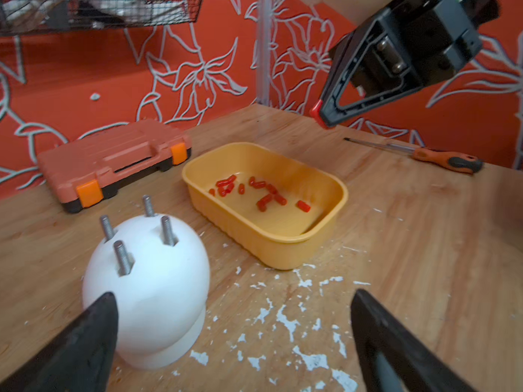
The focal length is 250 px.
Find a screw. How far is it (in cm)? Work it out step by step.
Position in the image: (121, 254)
Edge pixels: (120, 240), (127, 274)
Size in pixels = √((127 − 120)² + (274 − 240)²) = 35 px
Real size ≈ 2.8 cm
Depth = focal length × real size / size in pixels = 250 × 2.8 / 35 = 20.0 cm
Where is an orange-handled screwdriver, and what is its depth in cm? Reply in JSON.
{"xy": [453, 160], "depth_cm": 48.9}
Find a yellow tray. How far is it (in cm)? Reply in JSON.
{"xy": [286, 243], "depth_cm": 28.4}
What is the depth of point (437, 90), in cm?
61.3
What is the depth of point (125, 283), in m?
0.198
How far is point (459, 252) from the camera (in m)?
0.335
